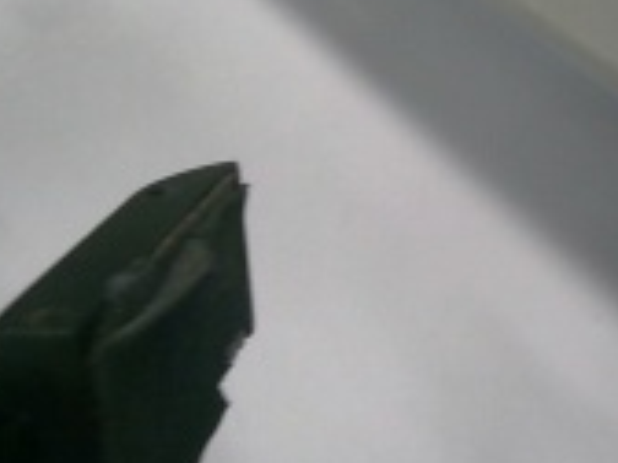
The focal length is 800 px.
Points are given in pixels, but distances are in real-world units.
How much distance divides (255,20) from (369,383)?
0.13 meters

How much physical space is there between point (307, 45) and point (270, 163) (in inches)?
1.75

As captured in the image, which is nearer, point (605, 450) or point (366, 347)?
point (605, 450)

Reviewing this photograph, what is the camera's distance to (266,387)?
0.19 metres

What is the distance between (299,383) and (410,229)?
0.05 metres

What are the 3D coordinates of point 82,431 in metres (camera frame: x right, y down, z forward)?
(-0.018, 0.016, 0.073)

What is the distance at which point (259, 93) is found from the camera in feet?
0.80

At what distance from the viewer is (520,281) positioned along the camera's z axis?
18.7 centimetres

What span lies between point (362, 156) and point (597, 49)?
0.07 m

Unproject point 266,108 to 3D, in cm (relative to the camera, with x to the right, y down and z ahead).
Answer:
(-1.2, -3.6, 23.9)

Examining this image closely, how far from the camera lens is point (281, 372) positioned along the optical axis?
194 mm

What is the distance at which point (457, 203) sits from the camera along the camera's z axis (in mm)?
203

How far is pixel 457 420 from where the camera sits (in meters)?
0.17

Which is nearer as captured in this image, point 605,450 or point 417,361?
point 605,450

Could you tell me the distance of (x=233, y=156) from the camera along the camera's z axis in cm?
23.2

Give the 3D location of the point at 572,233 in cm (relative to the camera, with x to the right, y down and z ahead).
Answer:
(6.4, 0.1, 18.9)

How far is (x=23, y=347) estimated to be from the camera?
7.2 centimetres

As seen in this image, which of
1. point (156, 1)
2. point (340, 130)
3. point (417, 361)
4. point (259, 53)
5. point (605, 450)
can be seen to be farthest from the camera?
point (156, 1)

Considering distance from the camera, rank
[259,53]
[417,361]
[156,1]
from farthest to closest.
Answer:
[156,1] > [259,53] > [417,361]

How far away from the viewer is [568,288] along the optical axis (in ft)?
0.60

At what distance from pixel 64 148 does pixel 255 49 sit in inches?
2.44

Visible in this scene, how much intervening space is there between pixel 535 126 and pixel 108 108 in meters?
0.13

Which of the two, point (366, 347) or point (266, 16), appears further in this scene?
point (266, 16)
